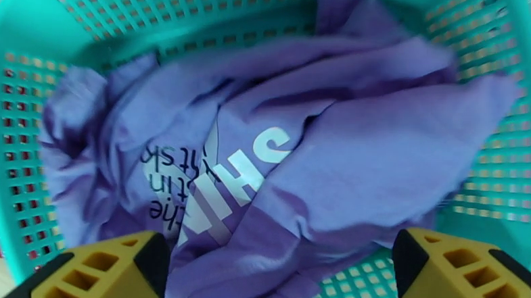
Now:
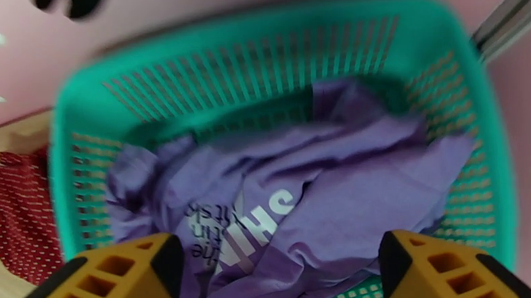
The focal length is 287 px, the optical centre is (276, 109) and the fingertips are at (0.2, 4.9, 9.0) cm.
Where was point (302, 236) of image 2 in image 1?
[300, 194]
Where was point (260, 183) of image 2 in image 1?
[243, 117]
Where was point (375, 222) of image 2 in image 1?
[395, 180]
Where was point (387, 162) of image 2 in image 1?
[416, 100]
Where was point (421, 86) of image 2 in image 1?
[450, 15]
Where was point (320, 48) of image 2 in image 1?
out of view
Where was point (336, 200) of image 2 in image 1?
[350, 145]
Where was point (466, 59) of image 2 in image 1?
out of view
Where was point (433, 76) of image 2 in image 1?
[467, 5]
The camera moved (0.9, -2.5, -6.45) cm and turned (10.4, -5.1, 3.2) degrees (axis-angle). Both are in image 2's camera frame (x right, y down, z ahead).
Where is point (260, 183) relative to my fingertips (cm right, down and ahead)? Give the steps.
In image 1: (243, 117)
Lens distortion: small, but the parallax is too slight for a reliable depth
Estimated depth ≈ 22.1 cm
Right of the camera = (x - centre x) · depth / focal length = (260 - 276) · 22.1 / 287 = -1.2 cm
Down from the camera = (y - centre y) · depth / focal length = (183 - 109) · 22.1 / 287 = 5.7 cm
From the fingertips = (right, down, depth) - fingertips = (-1.2, 5.7, 22.1) - (0.2, 4.9, 9.0) = (-1.4, 0.8, 13.1) cm
Would the fingertips close on that exact spot? no
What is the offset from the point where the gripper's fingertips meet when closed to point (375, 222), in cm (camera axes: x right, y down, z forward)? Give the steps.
In image 1: (395, 180)
Lens distortion: small
Without the rotation = (395, 180) rotated by (-10.4, 5.1, -3.2) degrees = (441, 235)
Parallax in x = 441 - 375 = 66 px
Pixels from centre = 441 - 276 = 165 px
Depth = (focal length · move right - pixels from centre · move ahead) / parallax = (287 · 0.9 - 165 · (-6.45)) / 66 = (258.3 - (-1064.25)) / 66 = 1322.55 / 66 = 20.0 cm
Right of the camera ≈ 7.7 cm
Down from the camera ≈ 8.8 cm
From the fingertips = (right, down, depth) - fingertips = (7.7, 8.8, 20.0) - (0.2, 4.9, 9.0) = (7.5, 3.9, 11.0) cm
Would the fingertips close on that exact spot? no
